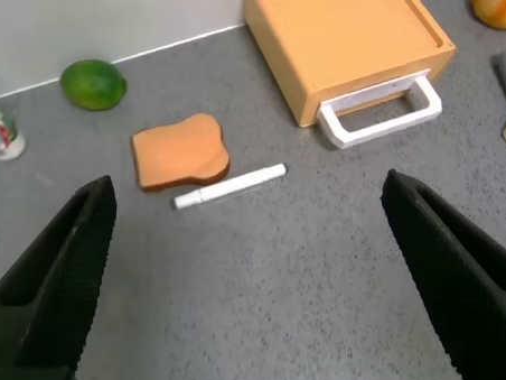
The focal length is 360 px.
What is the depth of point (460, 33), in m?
0.529
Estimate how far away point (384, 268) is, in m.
0.415
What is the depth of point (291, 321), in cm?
39.8
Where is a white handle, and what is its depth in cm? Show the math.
Pixel: (414, 83)
Opposite edges: (323, 128), (435, 91)
Span in pixels = sqrt((435 - 323)^2 + (128 - 91)^2) = 118 px
Actual span: about 14.7 cm
Distance from the camera = focal length * actual span / span in pixels = 360 * 14.7 / 118 = 44.8 cm
